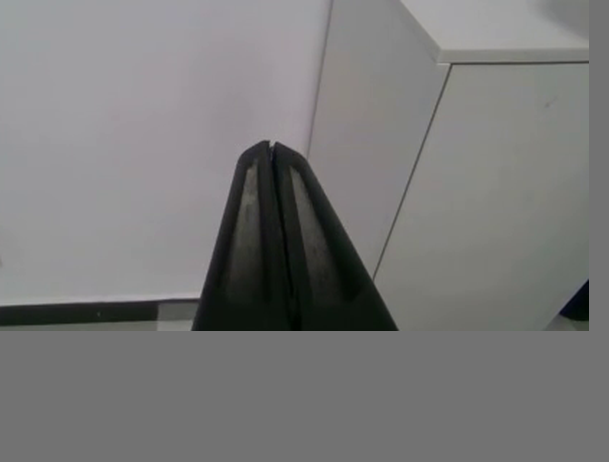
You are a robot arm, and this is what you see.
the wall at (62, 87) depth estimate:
571 mm.
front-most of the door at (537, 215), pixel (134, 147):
The door at (537, 215).
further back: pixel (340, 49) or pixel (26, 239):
Pixel (26, 239).
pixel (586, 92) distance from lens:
349 mm.
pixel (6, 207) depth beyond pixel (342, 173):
143 mm.
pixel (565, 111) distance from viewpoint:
357 mm.
